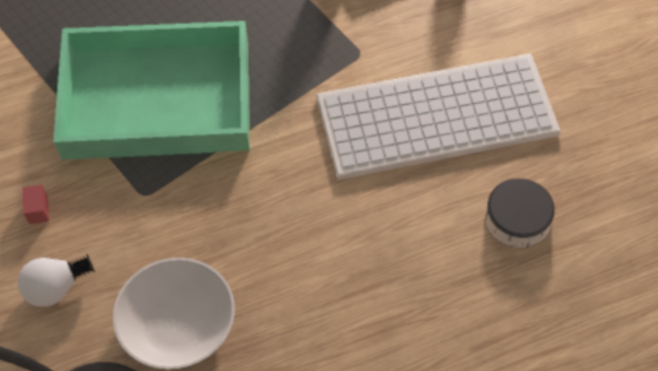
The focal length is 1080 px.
Operator: Depth comparison between the point at (175, 82) and the bulb at pixel (50, 279): which is farther? Tell me briefly.
Robot: the point at (175, 82)
Operator: I'd like to know the distance between the can at pixel (519, 212) and the block at pixel (36, 204). Tell me briefly.
Robot: Approximately 0.59 meters.
Operator: how far apart the point at (491, 99) and the bulb at pixel (50, 279)
Tell me briefly.
Robot: Around 0.60 meters.
Operator: Are the camera and the block at pixel (36, 204) more than 0.5 meters apart?
Robot: Yes.
Operator: Range to the can at pixel (519, 212)? Tell me briefly.
Robot: Close to 1.32 meters.
Operator: I want to know how far the point at (217, 123) is from the camera. Answer in a sentence.
Robot: It's roughly 1.44 meters from the lens.
